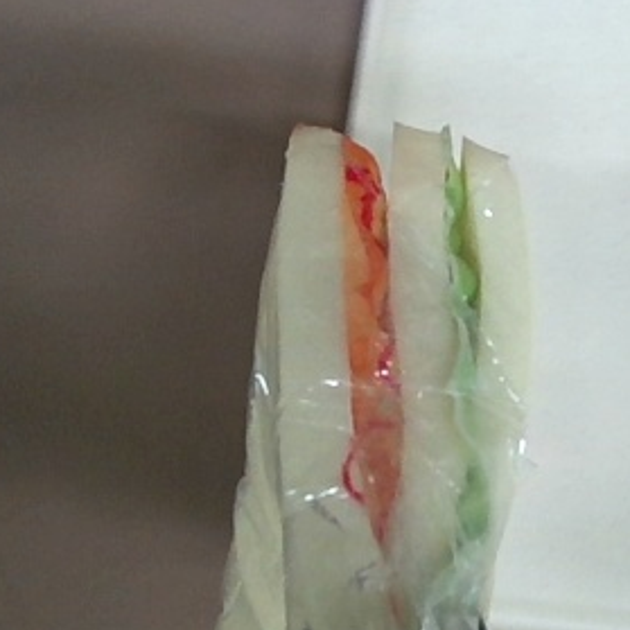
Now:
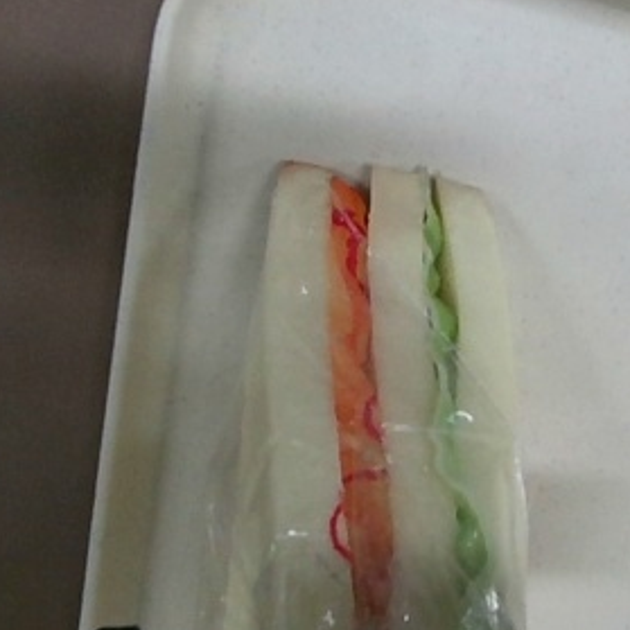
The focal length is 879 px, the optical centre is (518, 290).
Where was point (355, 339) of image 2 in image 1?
moved
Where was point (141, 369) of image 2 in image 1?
hidden
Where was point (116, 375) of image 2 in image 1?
hidden
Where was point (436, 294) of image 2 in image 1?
moved
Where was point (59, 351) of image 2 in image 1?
hidden
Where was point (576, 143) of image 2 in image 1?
out of view
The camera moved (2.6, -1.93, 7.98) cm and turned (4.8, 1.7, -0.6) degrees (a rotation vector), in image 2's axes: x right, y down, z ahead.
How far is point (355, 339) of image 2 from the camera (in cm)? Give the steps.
Match in image 1: it moved, so can't triangulate
Estimated depth ≈ 16.7 cm
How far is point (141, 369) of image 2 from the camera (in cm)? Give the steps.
Match in image 1: hidden, so can't triangulate
Estimated depth ≈ 20.6 cm
